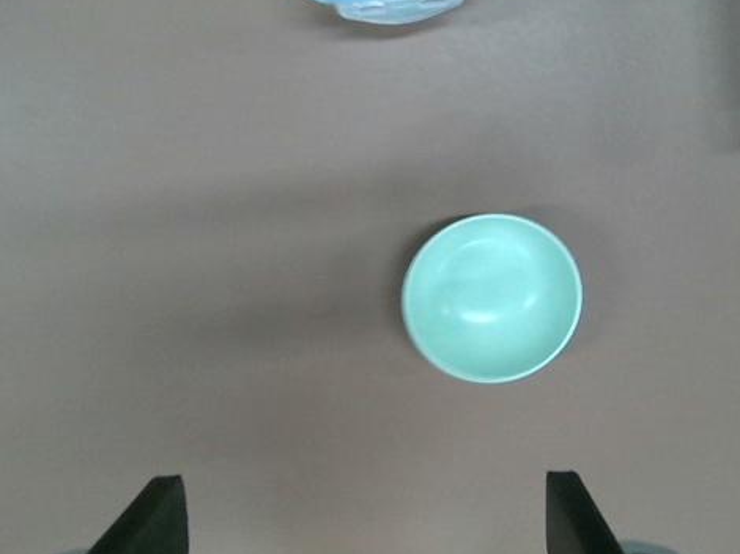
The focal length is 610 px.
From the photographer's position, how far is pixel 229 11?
1.542ft

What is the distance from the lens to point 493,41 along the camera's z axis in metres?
0.46

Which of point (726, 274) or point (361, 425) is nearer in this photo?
point (726, 274)

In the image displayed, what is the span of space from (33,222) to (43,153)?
0.06m

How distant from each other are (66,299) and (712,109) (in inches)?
22.14

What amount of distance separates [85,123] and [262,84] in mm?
150

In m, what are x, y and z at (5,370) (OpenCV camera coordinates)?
(-0.332, 0.085, 0.575)

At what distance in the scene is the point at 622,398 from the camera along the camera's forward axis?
1.737ft

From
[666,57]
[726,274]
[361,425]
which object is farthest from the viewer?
[361,425]

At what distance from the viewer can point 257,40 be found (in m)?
0.47

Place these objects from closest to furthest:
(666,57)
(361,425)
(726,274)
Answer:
(666,57) < (726,274) < (361,425)

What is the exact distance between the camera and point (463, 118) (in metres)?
0.48

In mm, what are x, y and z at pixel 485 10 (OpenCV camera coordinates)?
(88, -203, 452)

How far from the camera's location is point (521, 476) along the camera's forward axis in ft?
1.83

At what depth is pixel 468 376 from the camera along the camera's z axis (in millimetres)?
486

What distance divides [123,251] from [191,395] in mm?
143

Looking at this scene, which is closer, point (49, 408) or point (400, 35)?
point (400, 35)

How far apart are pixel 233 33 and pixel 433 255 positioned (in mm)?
234

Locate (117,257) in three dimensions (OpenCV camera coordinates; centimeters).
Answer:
(-21.6, -1.7, 53.5)

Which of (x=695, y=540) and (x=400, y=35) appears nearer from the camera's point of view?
(x=400, y=35)

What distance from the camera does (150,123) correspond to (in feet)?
1.64

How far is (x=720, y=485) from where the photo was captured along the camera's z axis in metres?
0.54

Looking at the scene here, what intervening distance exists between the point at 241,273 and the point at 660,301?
35.7 cm
